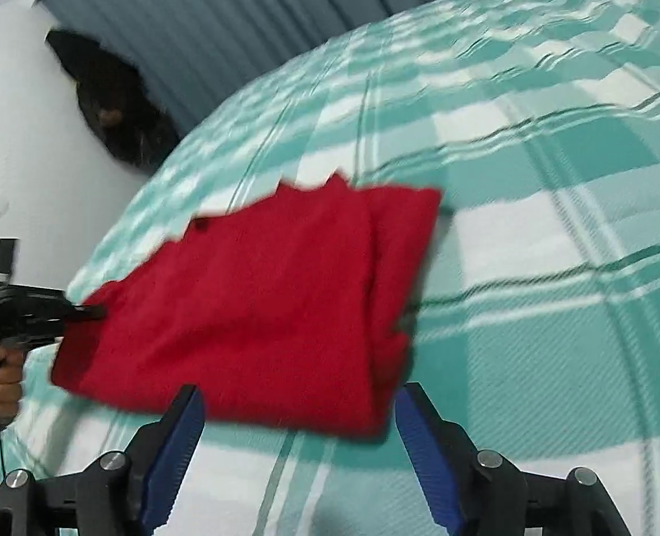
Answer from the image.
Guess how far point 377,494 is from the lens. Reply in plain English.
Approximately 14 cm.
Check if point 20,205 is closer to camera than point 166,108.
yes
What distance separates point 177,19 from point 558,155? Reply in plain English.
Approximately 273 cm.
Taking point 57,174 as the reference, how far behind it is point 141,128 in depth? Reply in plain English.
Roughly 37 cm farther from the camera.
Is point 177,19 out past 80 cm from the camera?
yes
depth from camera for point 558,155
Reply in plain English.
I'd estimate 25 cm.
